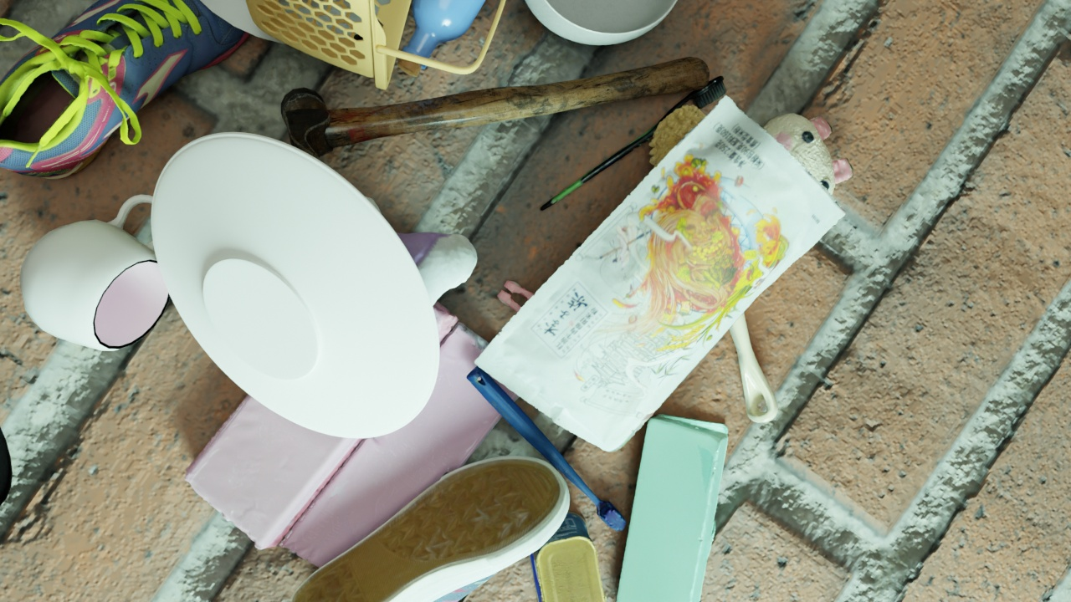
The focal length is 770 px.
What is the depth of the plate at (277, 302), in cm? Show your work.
Edges: (179, 149), (408, 424)
Real span parallel to the image plane ≈ 23.3 cm
Span in pixels = √((408 - 179)² + (424 - 149)²) = 358 px
Depth = focal length · real span / span in pixels = 770 · 23.3 / 358 = 50.1 cm
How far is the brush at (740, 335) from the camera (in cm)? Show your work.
Edges: (670, 112), (748, 417)
Real span parallel to the image plane ≈ 25.8 cm
Span in pixels = √((748 - 670)² + (417 - 112)²) = 315 px
Depth = focal length · real span / span in pixels = 770 · 25.8 / 315 = 63.1 cm
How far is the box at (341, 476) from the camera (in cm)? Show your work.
Edges: (231, 522), (480, 337)
Real span parallel to the image plane ≈ 24.4 cm
Span in pixels = √((480 - 231)² + (522 - 337)²) = 310 px
Depth = focal length · real span / span in pixels = 770 · 24.4 / 310 = 60.6 cm
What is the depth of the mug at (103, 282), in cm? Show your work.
Edges: (128, 198), (127, 346)
Real span parallel to the image plane ≈ 10.8 cm
Span in pixels = √((128 - 127)² + (346 - 198)²) = 148 px
Depth = focal length · real span / span in pixels = 770 · 10.8 / 148 = 56.2 cm
